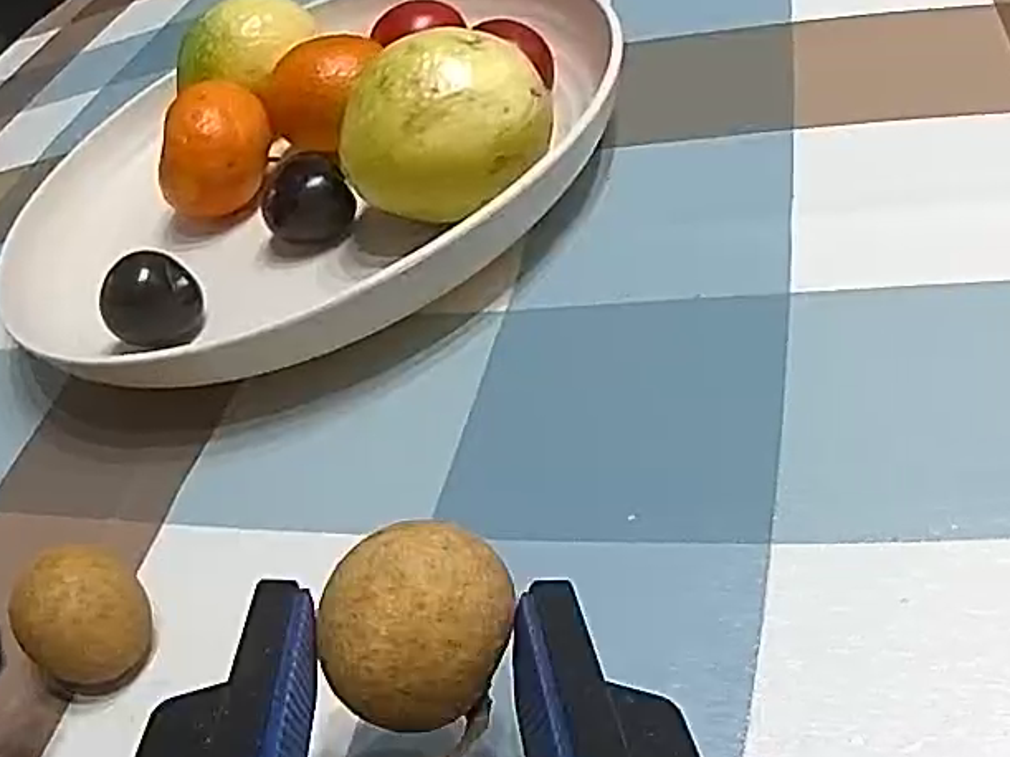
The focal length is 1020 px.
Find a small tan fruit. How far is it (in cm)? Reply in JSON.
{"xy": [417, 623], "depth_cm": 11.7}
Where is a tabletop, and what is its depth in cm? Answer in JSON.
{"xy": [943, 281], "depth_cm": 18.9}
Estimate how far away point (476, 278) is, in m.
0.246
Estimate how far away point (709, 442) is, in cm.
18.4
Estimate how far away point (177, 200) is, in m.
0.297
